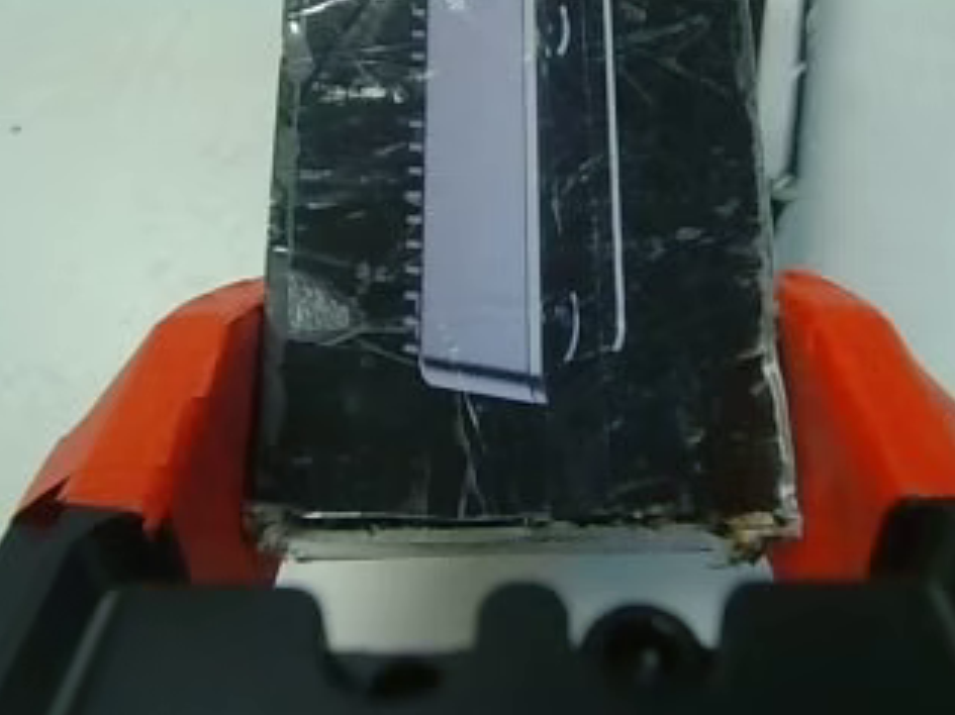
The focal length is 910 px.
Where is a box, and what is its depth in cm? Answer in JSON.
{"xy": [522, 325], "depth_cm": 10.4}
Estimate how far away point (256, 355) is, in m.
0.10
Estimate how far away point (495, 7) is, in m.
0.12
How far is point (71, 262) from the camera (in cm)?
17.0
